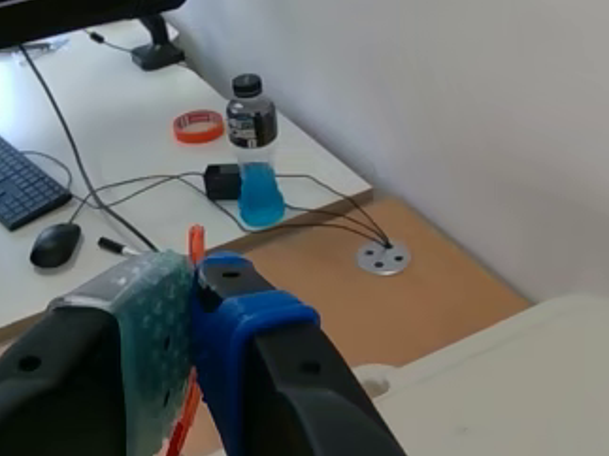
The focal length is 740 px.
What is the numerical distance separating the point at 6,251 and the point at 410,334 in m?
0.612

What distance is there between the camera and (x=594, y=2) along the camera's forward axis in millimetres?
718

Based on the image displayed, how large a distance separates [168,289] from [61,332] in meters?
0.024

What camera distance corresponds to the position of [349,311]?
0.948 metres

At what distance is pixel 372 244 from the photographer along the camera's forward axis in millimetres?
1056

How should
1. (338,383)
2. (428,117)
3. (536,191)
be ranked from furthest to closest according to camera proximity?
(428,117) → (536,191) → (338,383)

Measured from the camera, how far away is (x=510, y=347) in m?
0.585

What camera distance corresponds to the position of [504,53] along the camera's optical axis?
2.774ft

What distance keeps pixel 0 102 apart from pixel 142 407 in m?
1.542

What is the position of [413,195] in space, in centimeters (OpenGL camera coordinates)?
(16.0, 4.7, -110.4)

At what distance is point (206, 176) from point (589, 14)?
1.999ft

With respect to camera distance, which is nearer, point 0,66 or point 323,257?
point 323,257

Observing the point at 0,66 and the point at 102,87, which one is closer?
the point at 102,87

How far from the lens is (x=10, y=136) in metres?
1.380

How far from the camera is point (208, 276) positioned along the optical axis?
4.71 inches

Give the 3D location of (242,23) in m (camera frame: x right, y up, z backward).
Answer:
(-0.121, 0.392, -1.433)

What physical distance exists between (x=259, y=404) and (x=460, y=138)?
90.1 centimetres

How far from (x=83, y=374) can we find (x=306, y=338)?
0.030m

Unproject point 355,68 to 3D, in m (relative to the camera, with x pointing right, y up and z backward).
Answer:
(0.075, 0.239, -1.130)

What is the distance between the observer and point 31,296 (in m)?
1.000

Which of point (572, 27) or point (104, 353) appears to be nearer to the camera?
point (104, 353)

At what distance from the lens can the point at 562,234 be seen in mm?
856

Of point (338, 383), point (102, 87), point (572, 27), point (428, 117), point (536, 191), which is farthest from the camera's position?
point (102, 87)
